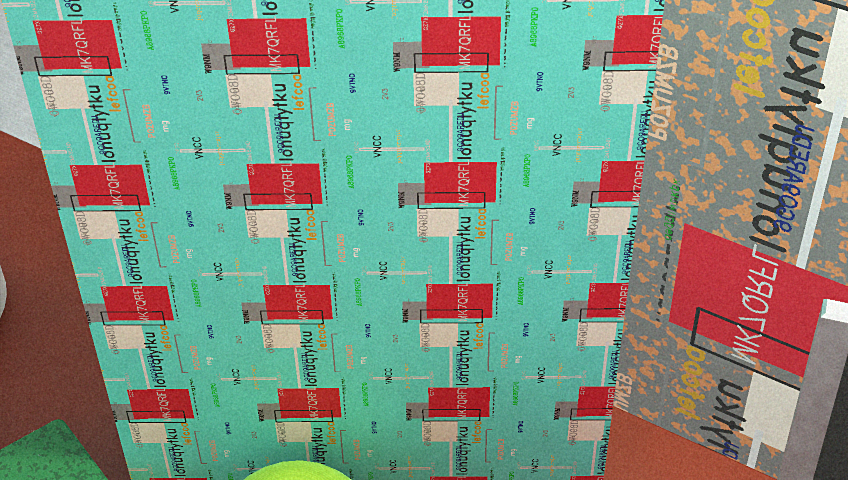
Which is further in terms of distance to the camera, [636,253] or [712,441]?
[712,441]

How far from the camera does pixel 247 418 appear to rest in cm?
53.1

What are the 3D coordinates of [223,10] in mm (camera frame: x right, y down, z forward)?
(-56, -64, 400)

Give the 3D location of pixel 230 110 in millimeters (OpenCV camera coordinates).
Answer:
(-58, -39, 426)

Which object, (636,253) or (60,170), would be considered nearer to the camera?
(60,170)

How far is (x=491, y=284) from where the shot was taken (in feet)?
1.57

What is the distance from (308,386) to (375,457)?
49mm

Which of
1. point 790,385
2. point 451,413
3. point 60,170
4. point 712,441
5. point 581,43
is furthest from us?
point 712,441

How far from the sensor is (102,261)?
472 millimetres

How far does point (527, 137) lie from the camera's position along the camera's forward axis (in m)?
0.43

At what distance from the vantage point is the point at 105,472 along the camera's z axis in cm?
58.2

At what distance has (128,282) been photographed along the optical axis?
0.48 metres

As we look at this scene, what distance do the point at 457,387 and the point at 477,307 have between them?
44 millimetres

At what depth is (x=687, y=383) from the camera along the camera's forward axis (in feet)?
2.65

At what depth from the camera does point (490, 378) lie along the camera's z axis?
0.51 meters

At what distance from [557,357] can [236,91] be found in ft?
0.52

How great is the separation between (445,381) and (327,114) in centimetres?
13.1

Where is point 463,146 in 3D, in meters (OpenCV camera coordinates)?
(0.012, -0.029, 0.435)

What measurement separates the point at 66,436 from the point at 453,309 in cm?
17.5

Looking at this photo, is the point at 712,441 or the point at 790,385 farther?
the point at 712,441

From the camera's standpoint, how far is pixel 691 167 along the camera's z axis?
0.70m

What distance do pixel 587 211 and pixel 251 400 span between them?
0.15 meters

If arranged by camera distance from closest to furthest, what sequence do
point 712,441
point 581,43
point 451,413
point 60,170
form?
1. point 581,43
2. point 60,170
3. point 451,413
4. point 712,441
